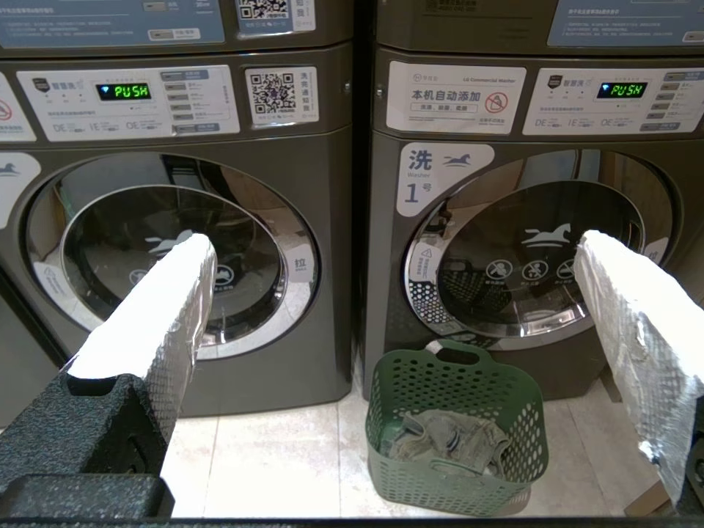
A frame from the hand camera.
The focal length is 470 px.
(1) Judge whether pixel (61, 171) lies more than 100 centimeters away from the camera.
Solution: Nope.
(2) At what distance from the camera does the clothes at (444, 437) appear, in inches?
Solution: 46.8 inches.
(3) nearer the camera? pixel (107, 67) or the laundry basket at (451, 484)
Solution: Pixel (107, 67).
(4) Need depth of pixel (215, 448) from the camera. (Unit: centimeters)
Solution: 126.7 centimeters from the camera.
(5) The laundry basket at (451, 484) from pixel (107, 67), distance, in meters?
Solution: I'd say 0.997 meters.
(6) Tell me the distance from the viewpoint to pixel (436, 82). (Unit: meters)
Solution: Around 0.675 meters.
